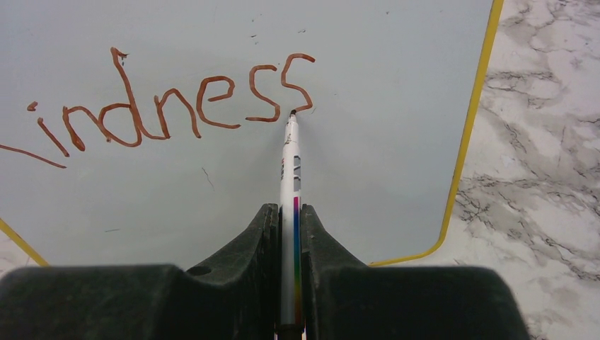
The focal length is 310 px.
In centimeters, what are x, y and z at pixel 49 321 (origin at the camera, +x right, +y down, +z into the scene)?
(-2.5, 1.5, 3.0)

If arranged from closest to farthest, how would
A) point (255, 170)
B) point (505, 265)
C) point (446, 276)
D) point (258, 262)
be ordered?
point (446, 276) → point (258, 262) → point (255, 170) → point (505, 265)

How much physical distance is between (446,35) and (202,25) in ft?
0.45

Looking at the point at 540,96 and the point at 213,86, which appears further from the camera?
the point at 540,96

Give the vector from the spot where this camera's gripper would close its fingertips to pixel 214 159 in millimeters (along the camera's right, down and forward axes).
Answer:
(-54, -28, 59)

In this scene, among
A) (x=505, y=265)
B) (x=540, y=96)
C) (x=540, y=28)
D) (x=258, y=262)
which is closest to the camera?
(x=258, y=262)

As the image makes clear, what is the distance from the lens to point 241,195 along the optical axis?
23.0 centimetres

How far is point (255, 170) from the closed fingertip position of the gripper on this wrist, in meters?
0.08

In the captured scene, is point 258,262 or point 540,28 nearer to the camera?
point 258,262

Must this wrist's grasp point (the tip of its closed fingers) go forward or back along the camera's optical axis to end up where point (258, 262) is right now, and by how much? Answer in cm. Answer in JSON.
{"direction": "back", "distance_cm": 6.8}

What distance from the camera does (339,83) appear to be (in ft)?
0.61

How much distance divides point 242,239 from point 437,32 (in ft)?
0.53

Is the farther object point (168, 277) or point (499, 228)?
point (499, 228)

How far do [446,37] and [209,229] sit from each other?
0.700ft

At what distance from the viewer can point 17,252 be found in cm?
33.8

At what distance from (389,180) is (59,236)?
259 mm

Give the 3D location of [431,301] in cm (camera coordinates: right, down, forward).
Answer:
(1.3, 1.3, 3.1)

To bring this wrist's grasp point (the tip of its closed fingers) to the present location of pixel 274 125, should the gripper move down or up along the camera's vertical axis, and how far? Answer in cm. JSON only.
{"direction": "up", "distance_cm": 4.9}

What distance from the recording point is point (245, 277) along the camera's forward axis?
0.215 ft

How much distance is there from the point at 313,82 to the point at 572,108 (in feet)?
1.24

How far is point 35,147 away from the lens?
188 mm

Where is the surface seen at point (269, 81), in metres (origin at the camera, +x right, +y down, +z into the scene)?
(-0.019, -0.054, 0.180)

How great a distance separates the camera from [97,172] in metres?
0.20

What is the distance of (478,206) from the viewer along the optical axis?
34.4cm

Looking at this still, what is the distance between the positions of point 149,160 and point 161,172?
0.01 m

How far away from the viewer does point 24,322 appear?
30 mm

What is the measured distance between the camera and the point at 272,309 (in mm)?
105
